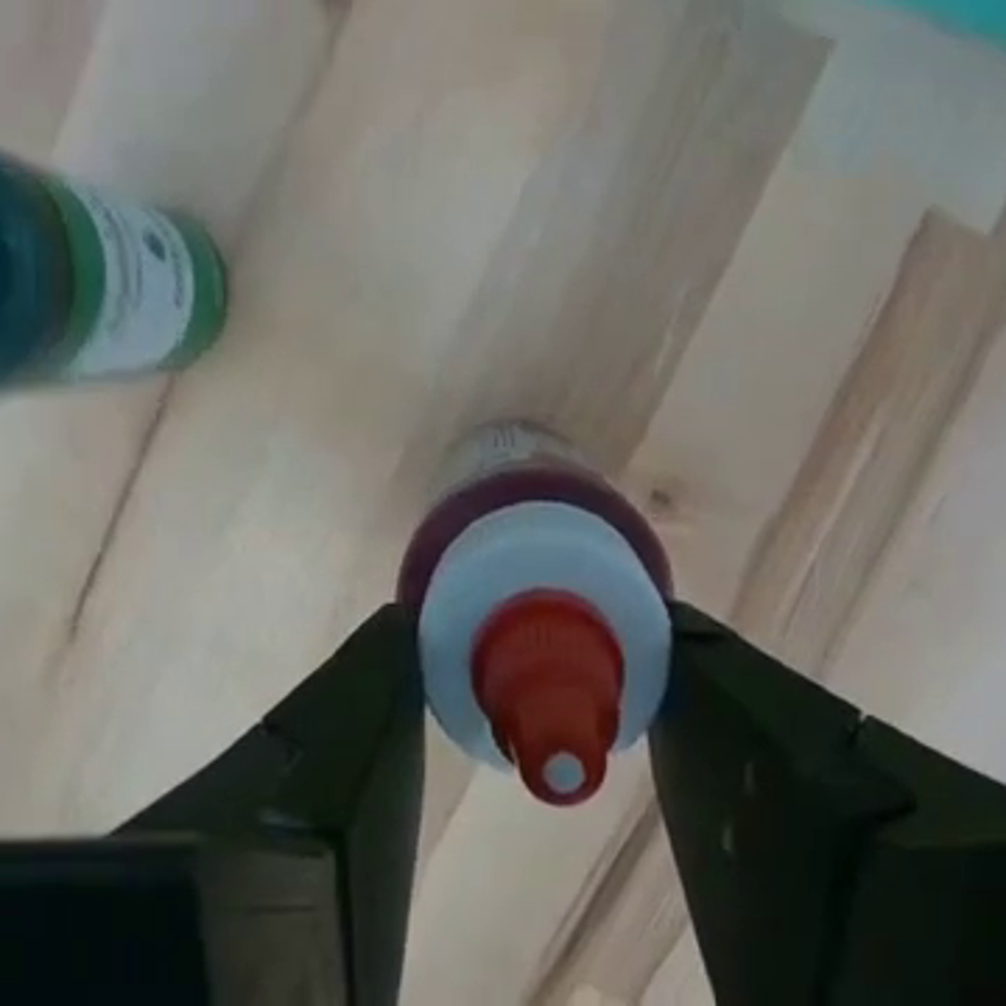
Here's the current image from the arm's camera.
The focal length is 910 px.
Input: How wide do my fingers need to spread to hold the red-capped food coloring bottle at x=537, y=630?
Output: 3.5 centimeters wide.
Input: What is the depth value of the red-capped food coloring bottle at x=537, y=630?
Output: Its depth is about 8.9 centimeters.
